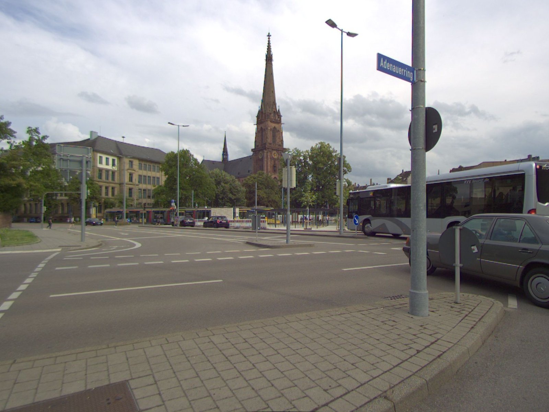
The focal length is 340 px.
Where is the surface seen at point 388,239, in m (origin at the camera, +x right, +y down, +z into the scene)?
(5.64, 1.56, 16.49)

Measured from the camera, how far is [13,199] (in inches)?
1924

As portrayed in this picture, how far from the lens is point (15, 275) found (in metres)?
7.34

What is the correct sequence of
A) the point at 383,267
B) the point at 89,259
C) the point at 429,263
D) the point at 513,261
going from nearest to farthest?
the point at 513,261
the point at 429,263
the point at 383,267
the point at 89,259

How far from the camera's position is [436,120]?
4382 millimetres

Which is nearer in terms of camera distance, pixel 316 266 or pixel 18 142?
pixel 316 266

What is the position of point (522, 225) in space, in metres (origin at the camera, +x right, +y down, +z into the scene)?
(4.52, 0.34, 6.03)

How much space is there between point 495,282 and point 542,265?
151 cm

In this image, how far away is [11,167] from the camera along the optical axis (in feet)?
163

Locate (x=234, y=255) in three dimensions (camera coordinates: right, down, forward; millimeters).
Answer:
(-1215, 1480, 10455)

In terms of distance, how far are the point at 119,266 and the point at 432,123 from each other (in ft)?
24.7

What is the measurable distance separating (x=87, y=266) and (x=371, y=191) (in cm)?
1659

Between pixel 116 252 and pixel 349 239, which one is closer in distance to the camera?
pixel 116 252

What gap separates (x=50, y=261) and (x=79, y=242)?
337 inches

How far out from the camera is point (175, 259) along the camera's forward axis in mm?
9542

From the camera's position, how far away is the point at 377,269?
8179mm

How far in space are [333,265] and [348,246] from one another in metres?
4.70

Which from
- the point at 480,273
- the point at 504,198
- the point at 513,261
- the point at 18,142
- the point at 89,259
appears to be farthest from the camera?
the point at 18,142

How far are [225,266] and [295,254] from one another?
302 centimetres

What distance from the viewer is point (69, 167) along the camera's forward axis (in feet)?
63.1

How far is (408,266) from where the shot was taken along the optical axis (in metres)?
4.52

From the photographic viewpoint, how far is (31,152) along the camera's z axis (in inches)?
2216

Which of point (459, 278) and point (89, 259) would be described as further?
point (89, 259)
